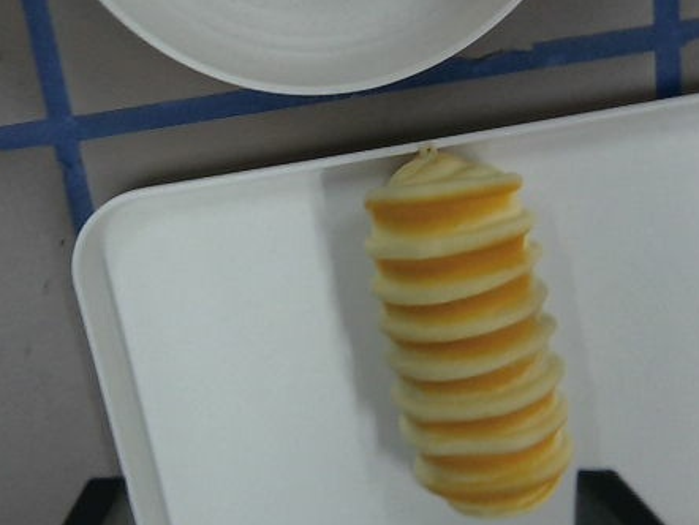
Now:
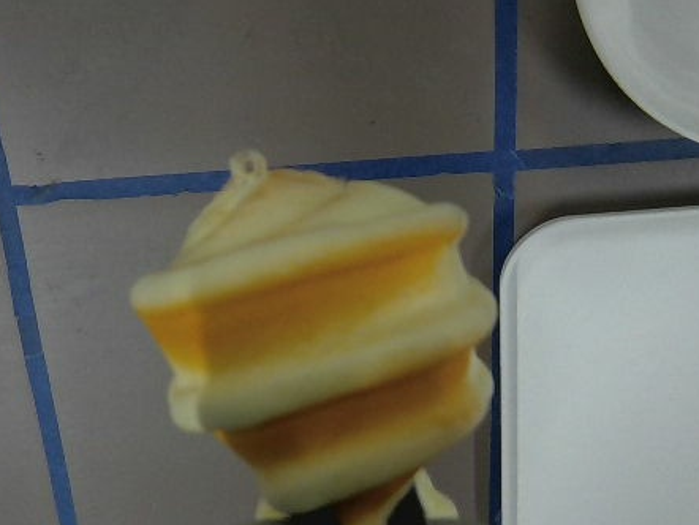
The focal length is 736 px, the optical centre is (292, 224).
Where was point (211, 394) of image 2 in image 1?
moved
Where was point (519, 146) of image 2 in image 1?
[76, 110]
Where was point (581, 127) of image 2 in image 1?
[142, 83]
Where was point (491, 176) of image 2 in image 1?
[51, 149]
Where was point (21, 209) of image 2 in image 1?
out of view
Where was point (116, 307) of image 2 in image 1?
out of view
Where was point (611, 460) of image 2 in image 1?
[272, 475]
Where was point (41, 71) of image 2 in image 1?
out of view
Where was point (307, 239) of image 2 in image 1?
moved
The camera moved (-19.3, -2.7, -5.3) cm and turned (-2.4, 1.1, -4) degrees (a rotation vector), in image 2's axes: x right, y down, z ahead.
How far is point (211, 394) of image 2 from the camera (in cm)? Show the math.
Same point in image 1: it moved, so can't triangulate
Estimated depth ≈ 11.3 cm
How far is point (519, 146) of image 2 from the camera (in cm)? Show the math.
Same point in image 1: (76, 110)
Lens distortion: small
Corrected for the turn = (76, 110) rotated by (2.4, -1.1, 4) degrees = (69, 62)
Disparity in x = 69 - 519 = -450 px
Pixels from centre = 69 - 292 = -223 px
Depth = (focal length * move right - pixels from centre * move ahead) / disparity = (736 * (-19.3) - (-223) * (-5.3)) / (-450) = (-14204.8 - 1181.9) / (-450) = -15386.7 / (-450) = 34.2 cm
